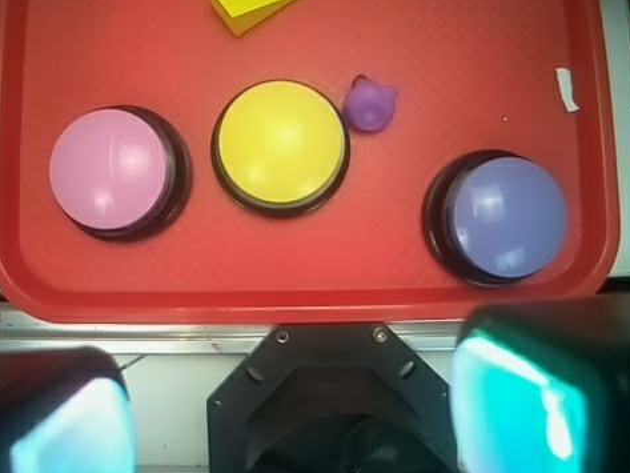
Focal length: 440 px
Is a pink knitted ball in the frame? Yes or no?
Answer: no
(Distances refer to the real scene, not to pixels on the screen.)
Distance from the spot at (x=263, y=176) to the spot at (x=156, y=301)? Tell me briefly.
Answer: They're about 10.5cm apart.
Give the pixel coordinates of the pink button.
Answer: (x=112, y=169)
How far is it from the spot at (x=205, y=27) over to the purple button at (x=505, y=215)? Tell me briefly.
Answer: Close to 22.2cm.
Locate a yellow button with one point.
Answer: (x=280, y=143)
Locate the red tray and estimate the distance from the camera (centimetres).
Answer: (x=466, y=9), 29.0cm
